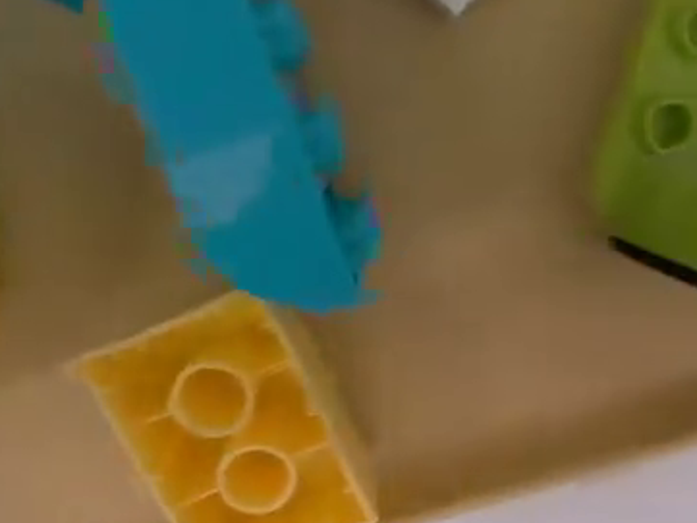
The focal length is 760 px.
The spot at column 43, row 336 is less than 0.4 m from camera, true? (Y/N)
Y
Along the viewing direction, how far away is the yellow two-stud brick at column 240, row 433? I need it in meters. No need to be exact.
~0.13 m
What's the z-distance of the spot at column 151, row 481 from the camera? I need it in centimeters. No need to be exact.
~13 cm
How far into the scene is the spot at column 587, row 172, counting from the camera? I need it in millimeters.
~141 mm
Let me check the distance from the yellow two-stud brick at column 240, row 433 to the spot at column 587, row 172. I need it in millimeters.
~80 mm
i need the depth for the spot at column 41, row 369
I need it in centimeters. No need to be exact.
~15 cm
